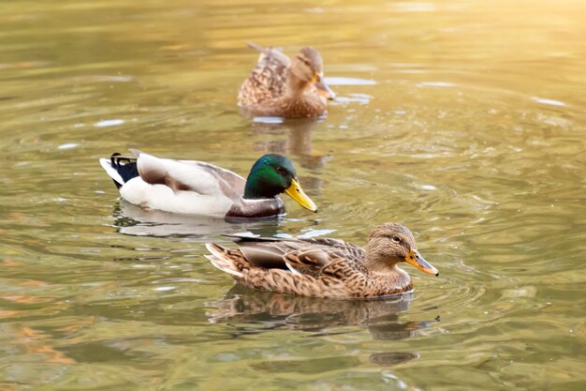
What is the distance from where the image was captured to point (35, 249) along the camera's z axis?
31.3 ft

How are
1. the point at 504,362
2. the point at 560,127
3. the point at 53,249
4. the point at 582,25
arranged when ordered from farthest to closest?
the point at 582,25, the point at 560,127, the point at 53,249, the point at 504,362

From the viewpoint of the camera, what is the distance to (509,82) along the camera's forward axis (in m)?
16.0

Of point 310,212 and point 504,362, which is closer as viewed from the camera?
point 504,362

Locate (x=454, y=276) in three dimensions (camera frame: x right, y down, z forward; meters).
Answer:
(1.13, 0.56, 8.82)

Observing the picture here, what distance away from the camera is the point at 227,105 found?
50.7 feet

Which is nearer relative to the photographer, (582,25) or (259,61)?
(259,61)

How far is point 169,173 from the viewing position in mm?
10992

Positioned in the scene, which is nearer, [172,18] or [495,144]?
[495,144]

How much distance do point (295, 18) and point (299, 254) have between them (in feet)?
44.0

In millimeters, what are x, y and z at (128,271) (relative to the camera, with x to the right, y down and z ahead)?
(-1168, 539, 8992)

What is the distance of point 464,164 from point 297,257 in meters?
3.76

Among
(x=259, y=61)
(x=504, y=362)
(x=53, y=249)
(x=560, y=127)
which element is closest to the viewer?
(x=504, y=362)

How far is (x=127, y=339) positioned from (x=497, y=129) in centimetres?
678

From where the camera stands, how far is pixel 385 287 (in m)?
8.56

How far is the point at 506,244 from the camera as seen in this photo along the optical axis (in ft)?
31.2

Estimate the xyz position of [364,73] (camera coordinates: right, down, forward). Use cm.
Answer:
(95, -162, 1684)

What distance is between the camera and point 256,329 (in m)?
7.84

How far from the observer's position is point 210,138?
531 inches

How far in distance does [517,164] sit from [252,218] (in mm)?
2725

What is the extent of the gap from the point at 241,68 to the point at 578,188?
25.0 feet

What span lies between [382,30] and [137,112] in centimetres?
646

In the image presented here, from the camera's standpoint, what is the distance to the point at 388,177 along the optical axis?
38.0 feet
